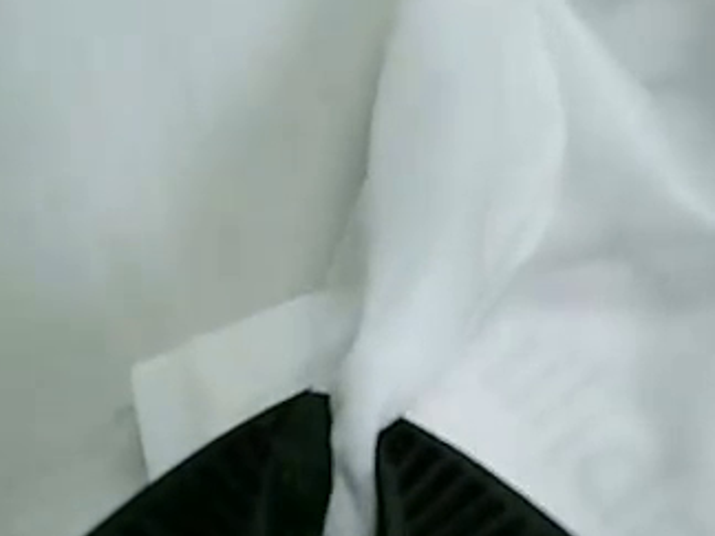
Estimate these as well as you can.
Checking: how far is the spot at <619, 157> from the spot at <581, 173> (cm)? Digits only. 0.7
Tell me how far into the scene the white shirt seen at <674, 195> sits, measured from the camera. Measure in cm. Digits only. 17.1
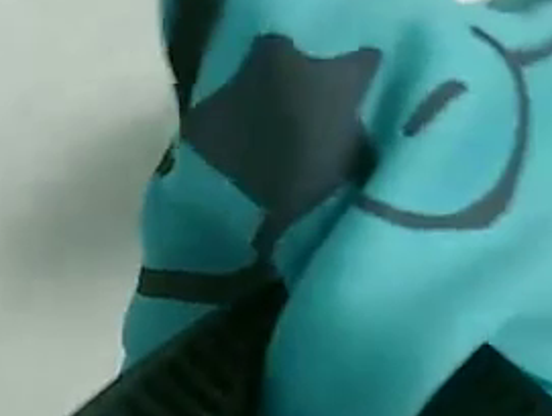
Checking: how far is the spot at <147, 43> from the spot at <123, 90> (cm)? Digits only. 1.9
Tell me how far into the scene the spot at <80, 290> sits, measured from the camera. Measure in cm. Digits only. 31.5
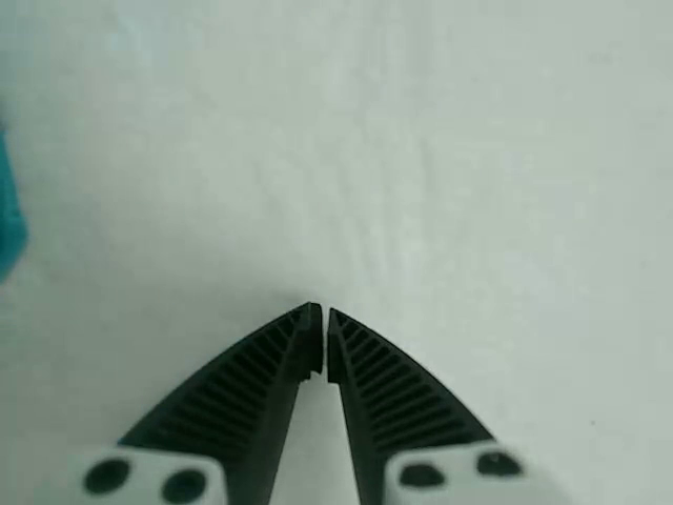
Checking: how far is the spot at <442, 79> from the spot at <521, 45> (cm)? Digits only. 3.0
Tell me how far into the scene the spot at <442, 79> sits, measured from the camera. Measure in cm. Digits only. 15.3
